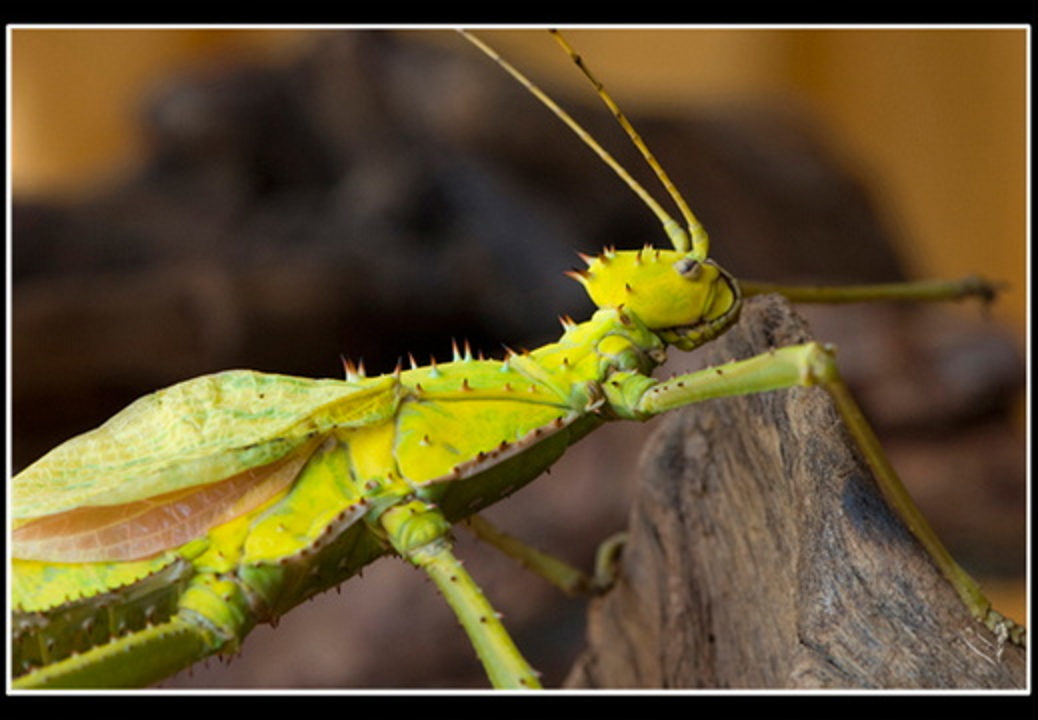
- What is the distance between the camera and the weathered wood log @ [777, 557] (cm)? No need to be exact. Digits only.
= 23
